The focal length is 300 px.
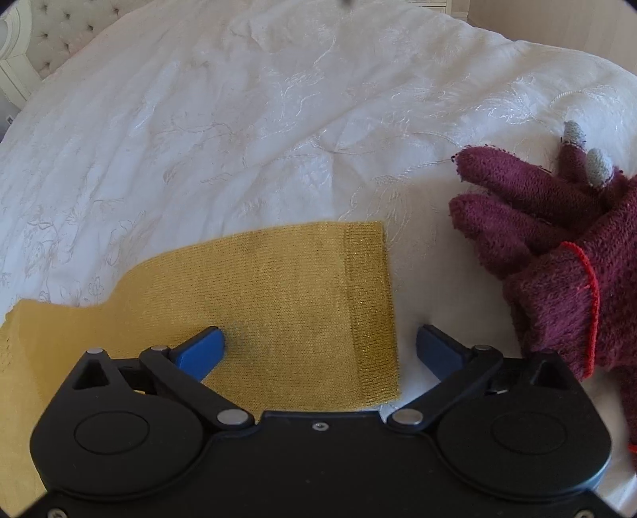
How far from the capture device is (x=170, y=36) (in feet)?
1.63

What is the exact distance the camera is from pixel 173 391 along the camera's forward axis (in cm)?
6.4

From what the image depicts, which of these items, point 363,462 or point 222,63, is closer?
point 363,462

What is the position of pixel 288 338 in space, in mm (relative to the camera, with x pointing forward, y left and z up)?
(115, 14, -30)

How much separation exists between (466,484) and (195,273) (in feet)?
0.44

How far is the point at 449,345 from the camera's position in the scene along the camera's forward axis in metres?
0.09

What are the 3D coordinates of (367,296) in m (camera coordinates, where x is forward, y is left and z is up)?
(0.112, -0.017, -0.012)

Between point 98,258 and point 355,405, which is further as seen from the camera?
point 98,258

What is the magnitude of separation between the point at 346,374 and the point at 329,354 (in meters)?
0.01

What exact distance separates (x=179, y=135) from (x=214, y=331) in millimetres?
273

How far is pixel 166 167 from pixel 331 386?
0.27 meters

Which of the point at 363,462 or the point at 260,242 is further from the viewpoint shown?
the point at 260,242

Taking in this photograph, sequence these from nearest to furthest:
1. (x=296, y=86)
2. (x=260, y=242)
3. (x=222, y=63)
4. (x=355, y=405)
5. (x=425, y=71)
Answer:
(x=355, y=405) < (x=260, y=242) < (x=425, y=71) < (x=296, y=86) < (x=222, y=63)

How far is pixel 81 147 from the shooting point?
373 millimetres

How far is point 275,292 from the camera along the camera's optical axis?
12.0 cm

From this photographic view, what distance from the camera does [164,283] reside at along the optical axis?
13.9 cm

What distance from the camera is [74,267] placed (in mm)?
256

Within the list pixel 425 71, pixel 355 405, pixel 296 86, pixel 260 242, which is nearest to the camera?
pixel 355 405

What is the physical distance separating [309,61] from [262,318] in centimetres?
33.4

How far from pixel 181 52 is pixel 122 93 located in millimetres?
143

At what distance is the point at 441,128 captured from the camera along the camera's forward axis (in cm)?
13.4

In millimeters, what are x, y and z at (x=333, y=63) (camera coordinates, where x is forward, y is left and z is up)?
(295, -13, 238)

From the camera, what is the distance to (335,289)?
114 mm
